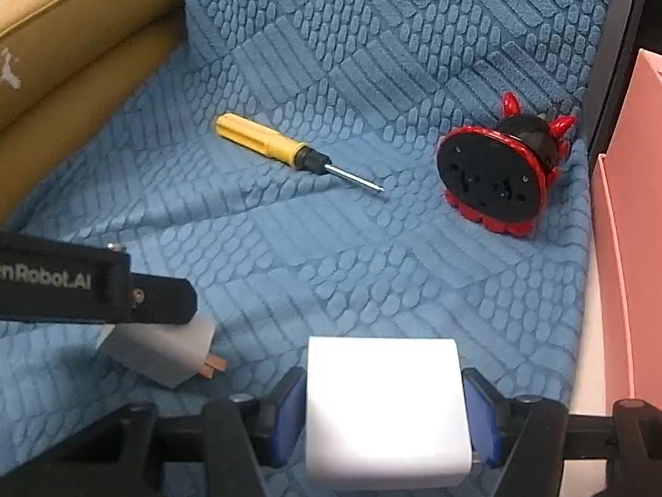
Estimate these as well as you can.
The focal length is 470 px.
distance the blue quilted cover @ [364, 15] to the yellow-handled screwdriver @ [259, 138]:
11.5 cm.
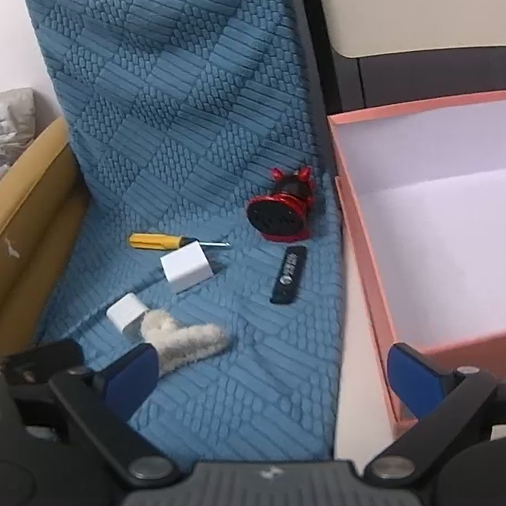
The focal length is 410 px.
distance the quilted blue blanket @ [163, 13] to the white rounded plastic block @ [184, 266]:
29.0 cm.
